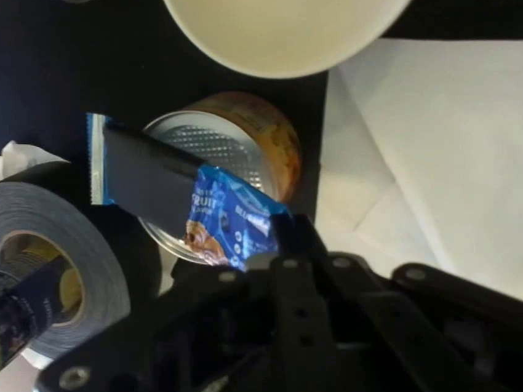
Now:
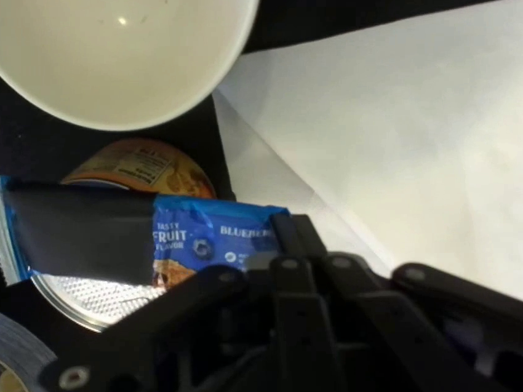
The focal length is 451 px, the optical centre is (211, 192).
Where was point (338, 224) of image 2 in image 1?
[406, 217]
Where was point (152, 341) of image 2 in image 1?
on the gripper
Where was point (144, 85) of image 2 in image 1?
[281, 42]
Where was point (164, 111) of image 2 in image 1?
[298, 67]
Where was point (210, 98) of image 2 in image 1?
[326, 72]
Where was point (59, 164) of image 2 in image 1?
[169, 99]
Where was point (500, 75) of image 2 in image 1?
out of view
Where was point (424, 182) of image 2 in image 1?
[503, 198]
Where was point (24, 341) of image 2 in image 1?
[97, 245]
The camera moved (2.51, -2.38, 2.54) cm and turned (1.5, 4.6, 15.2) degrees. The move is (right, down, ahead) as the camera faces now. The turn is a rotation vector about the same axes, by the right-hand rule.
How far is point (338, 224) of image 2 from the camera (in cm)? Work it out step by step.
In image 1: (406, 217)
Lens distortion: small
With the camera's turn undone = (406, 217) rotated by (-1.5, -4.6, -15.2) degrees = (366, 182)
Disparity in y = 182 - 224 = -42 px
Pixels from centre = 182 - 192 = -10 px
Depth = (focal length × move down - pixels from centre × move ahead) / disparity = (451 × (-2.38) - (-10) × 2.54) / (-42) = (-1073.38 - (-25.4)) / (-42) = -1047.98 / (-42) = 25.0 cm
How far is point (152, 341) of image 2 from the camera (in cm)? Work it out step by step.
In image 1: it moves with the camera, so can't triangulate
Depth ≈ 9.6 cm
